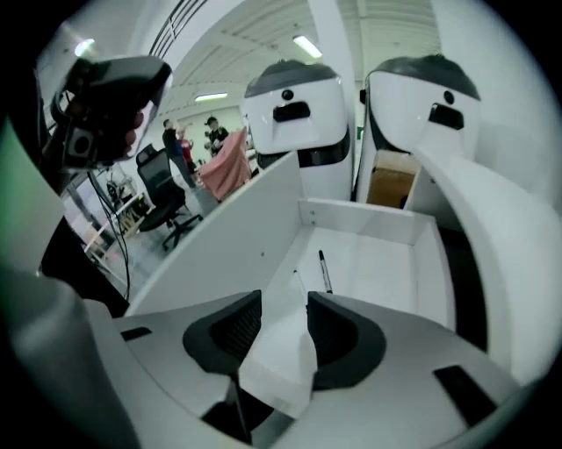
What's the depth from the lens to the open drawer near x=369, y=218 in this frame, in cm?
25.8 cm.
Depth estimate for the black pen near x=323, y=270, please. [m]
0.253 m.
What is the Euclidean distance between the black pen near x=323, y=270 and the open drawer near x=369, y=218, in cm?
14.9 cm.
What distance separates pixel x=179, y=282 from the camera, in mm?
103 mm.
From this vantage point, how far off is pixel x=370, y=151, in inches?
21.9 in.
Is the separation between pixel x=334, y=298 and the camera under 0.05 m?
Nope.
